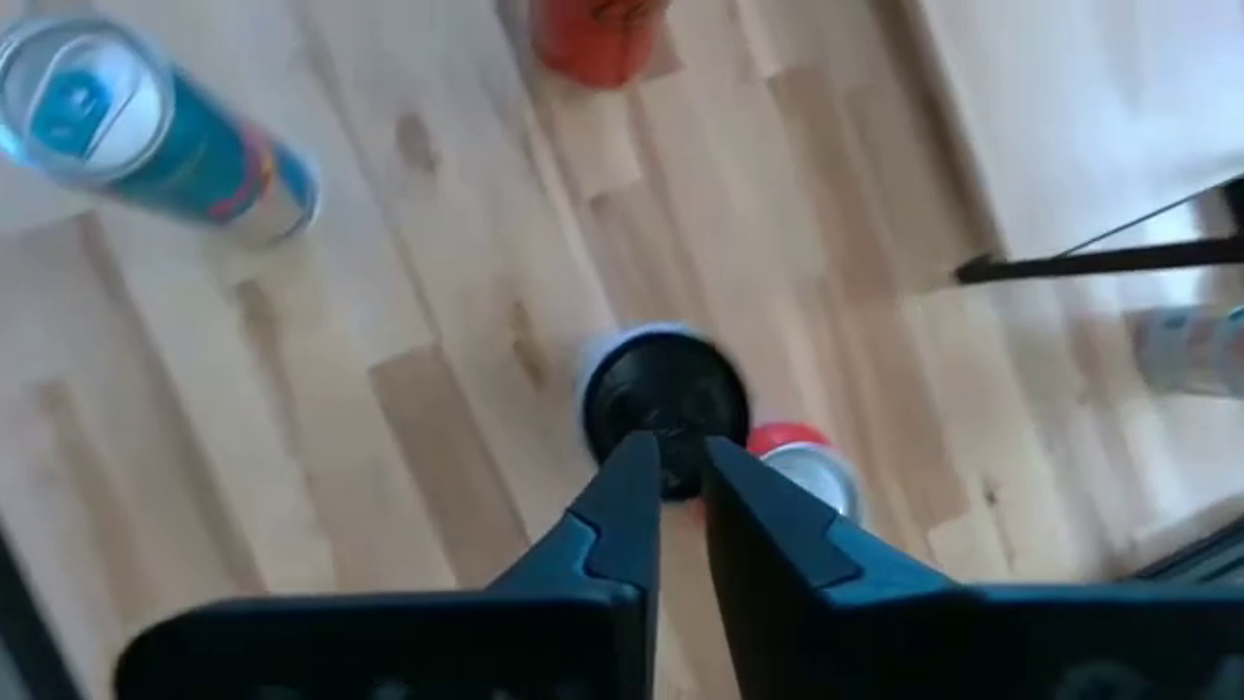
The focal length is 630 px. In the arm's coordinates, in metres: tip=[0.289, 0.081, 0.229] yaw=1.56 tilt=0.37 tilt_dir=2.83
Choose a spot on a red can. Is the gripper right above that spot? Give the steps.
Red can: pixel (593, 35)
Spot straight below the gripper: (635, 411)
Error right in the image ≈ -0.009 m
Error up in the image ≈ 0.164 m
Image right, in the arm's axes = (cos(yaw), sin(yaw)) = (cos(1.56), sin(1.56)) = (0.011, 1.000)
Image up, in the arm's axes = (-sin(yaw), cos(yaw)) = (-1.000, 0.011)
Move = error right · image right + error up · image up = -0.009 · (0.011, 1.000) + 0.164 · (-1.000, 0.011) = (-0.164, -0.007) m
Target = tip + move = (0.289, 0.081) + (-0.164, -0.007) = (0.125, 0.074) m
Distance to move = √((-0.164)² + (-0.007)²) = 0.164 m
Lined up (within 0.02 m)? 0.164 ≥ 0.02, so no
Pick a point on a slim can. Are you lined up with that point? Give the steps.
Slim can: pixel (113, 125)
Spot straight below the gripper: (635, 411)
Error right in the image ≈ -0.159 m
Error up in the image ≈ 0.088 m
Image right, in the arm's axes = (cos(yaw), sin(yaw)) = (cos(1.56), sin(1.56)) = (0.011, 1.000)
Image up, in the arm's axes = (-sin(yaw), cos(yaw)) = (-1.000, 0.011)
Move = error right · image right + error up · image up = -0.159 · (0.011, 1.000) + 0.088 · (-1.000, 0.011) = (-0.090, -0.158) m
Target = tip + move = (0.289, 0.081) + (-0.090, -0.158) = (0.199, -0.077) m
Distance to move = √((-0.090)² + (-0.158)²) = 0.182 m
Lined up (within 0.02 m)? 0.182 ≥ 0.02, so no
